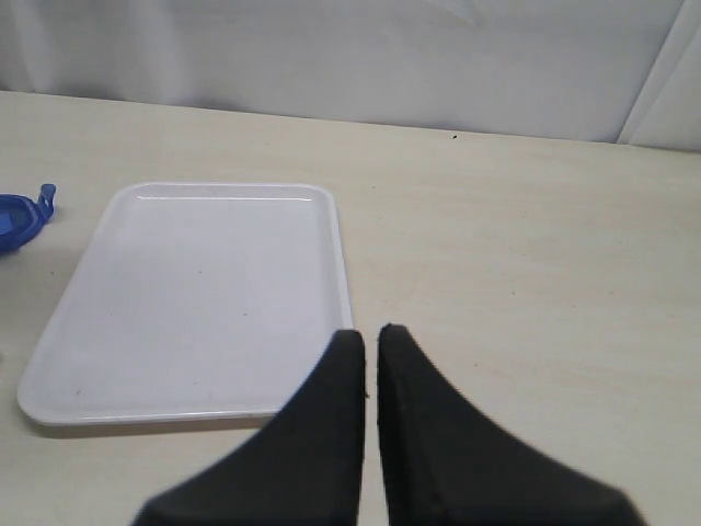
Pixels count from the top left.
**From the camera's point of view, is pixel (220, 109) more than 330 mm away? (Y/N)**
Y.

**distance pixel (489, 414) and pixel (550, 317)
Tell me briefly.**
Around 104 mm, point to point.

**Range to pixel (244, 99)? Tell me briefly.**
Depth: 622 mm.

